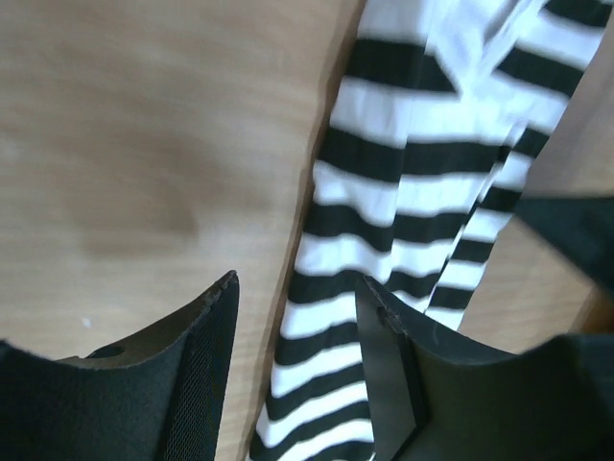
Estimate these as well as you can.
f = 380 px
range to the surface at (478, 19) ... 18.3 cm
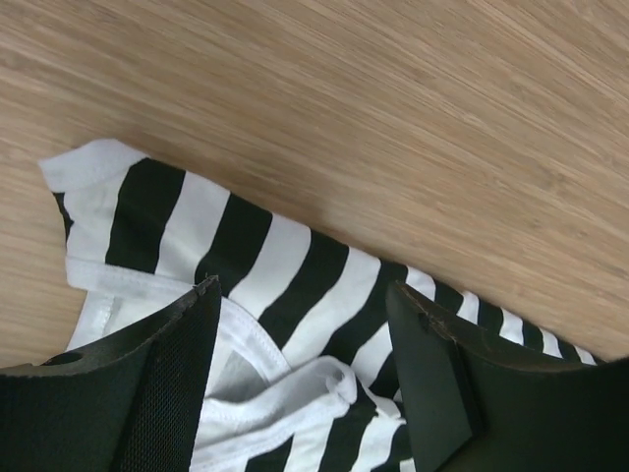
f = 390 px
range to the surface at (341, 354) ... 20.4 cm
